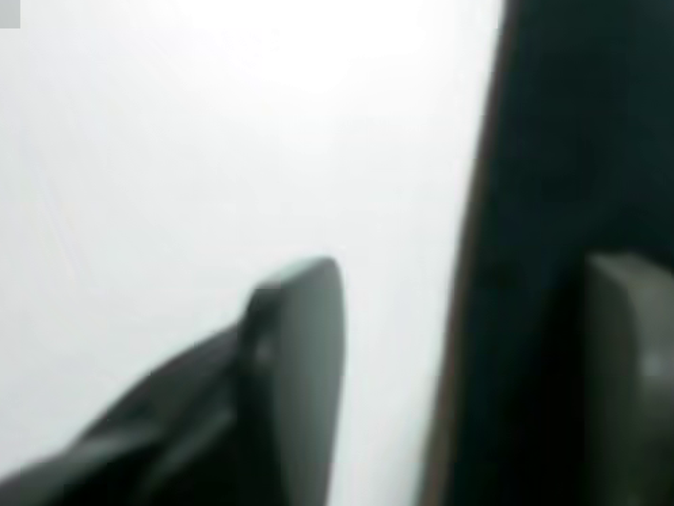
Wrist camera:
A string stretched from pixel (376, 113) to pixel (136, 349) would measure 5.3 cm.
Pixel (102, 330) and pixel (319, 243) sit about 3.5 cm from each other.
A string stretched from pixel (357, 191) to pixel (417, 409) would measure 3.8 cm.
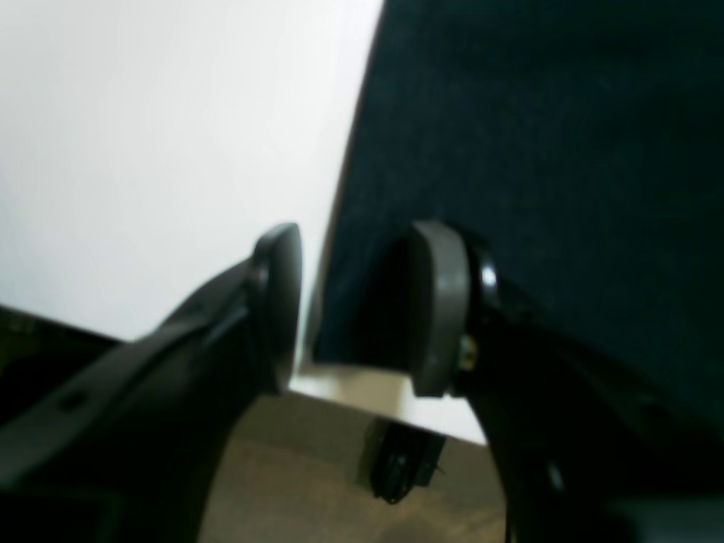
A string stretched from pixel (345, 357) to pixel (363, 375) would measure 0.8 cm.
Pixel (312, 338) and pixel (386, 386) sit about 2.5 cm from each other.
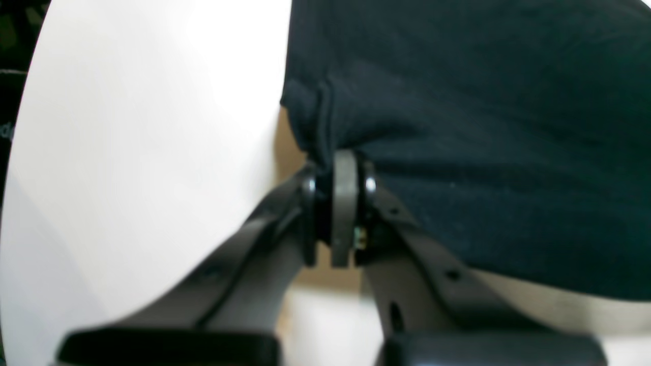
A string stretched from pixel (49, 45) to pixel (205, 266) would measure 24.9 cm.
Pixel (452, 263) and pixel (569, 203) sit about 15.1 cm from each other.
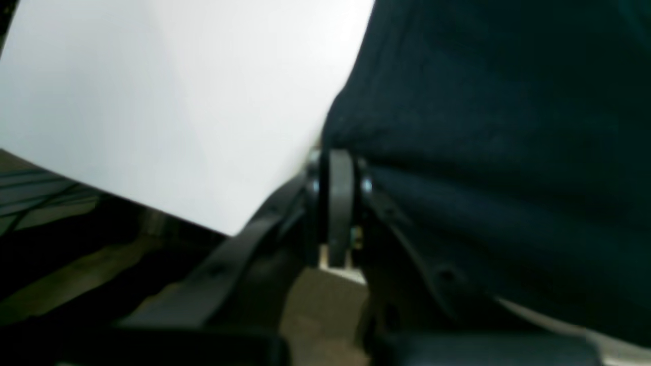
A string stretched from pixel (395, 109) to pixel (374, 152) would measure 3.4 cm.
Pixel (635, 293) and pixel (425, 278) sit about 20.2 cm from each other.
